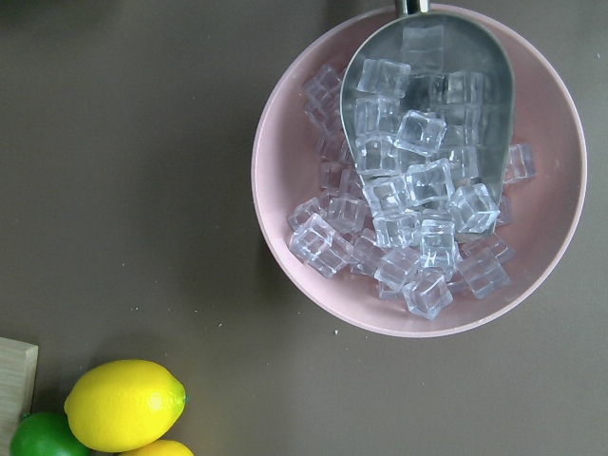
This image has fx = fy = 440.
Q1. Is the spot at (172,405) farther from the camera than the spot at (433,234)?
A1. Yes.

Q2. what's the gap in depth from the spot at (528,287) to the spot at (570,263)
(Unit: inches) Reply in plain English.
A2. Taking the spot at (528,287) as the reference, the spot at (570,263) is farther away by 3.7 inches.

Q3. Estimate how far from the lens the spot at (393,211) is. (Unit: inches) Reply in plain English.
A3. The spot at (393,211) lies at roughly 11.0 inches from the camera.

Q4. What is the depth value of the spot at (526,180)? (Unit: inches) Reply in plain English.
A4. The distance from the camera to the spot at (526,180) is 12.1 inches.

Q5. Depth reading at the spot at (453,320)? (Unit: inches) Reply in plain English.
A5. The camera sees the spot at (453,320) at a depth of 10.9 inches.

